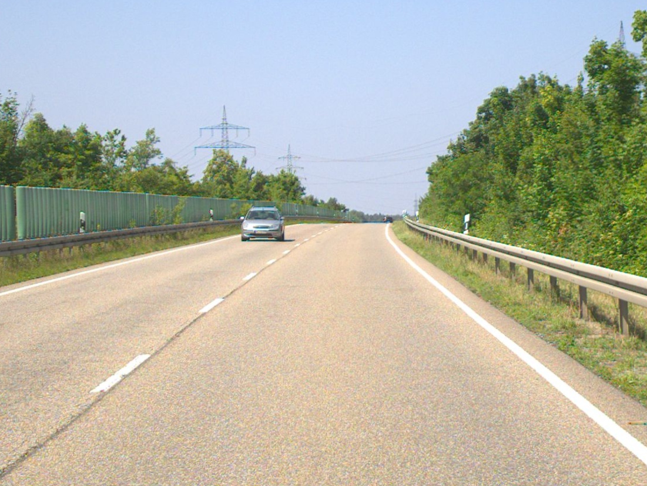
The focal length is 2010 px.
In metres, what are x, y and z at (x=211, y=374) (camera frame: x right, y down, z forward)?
(-0.99, 1.15, 17.77)

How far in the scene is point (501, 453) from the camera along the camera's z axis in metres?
12.4

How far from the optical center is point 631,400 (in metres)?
15.8

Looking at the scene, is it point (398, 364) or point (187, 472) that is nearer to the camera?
point (187, 472)

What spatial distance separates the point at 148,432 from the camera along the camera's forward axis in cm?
1328

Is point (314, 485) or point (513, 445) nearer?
point (314, 485)

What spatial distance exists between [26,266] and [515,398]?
81.1 ft

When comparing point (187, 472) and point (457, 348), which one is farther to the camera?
point (457, 348)

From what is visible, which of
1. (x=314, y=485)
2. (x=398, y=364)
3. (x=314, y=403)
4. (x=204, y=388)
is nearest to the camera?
(x=314, y=485)

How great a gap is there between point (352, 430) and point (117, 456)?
1984 millimetres

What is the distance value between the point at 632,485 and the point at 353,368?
7866mm

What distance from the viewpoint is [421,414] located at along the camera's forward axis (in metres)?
14.5

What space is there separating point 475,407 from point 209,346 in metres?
6.41

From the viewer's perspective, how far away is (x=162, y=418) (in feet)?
46.5

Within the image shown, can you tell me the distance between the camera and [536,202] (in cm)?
7977

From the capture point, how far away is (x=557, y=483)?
36.9 feet

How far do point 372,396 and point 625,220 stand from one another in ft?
119

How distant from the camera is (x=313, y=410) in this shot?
14776 mm

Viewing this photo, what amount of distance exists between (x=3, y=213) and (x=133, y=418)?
28076 millimetres

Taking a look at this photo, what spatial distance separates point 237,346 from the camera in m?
21.3

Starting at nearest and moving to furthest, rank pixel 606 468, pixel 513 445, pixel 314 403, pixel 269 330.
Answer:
pixel 606 468
pixel 513 445
pixel 314 403
pixel 269 330

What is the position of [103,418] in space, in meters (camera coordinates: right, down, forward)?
(-1.53, 1.21, 14.08)

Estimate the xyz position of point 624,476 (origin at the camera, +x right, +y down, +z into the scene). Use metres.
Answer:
(1.71, 1.32, 11.40)
